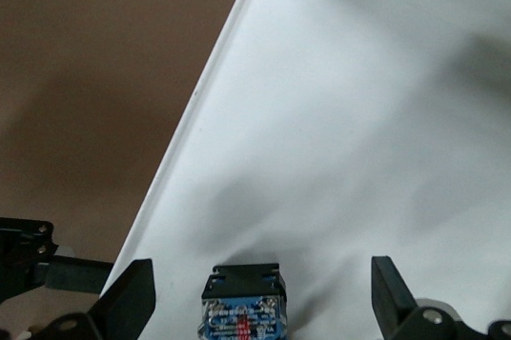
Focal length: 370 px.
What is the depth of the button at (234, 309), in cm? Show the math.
Real size ≈ 4.2 cm
Endpoints: (202, 311), (285, 307)
Size in the image = √((285 - 202)² + (311 - 307)²) = 83 px
Depth = focal length · real size / size in the image = 370 · 4.2 / 83 = 18.7 cm
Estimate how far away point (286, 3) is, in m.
0.190
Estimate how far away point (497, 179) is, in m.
0.199
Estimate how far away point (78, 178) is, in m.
0.389
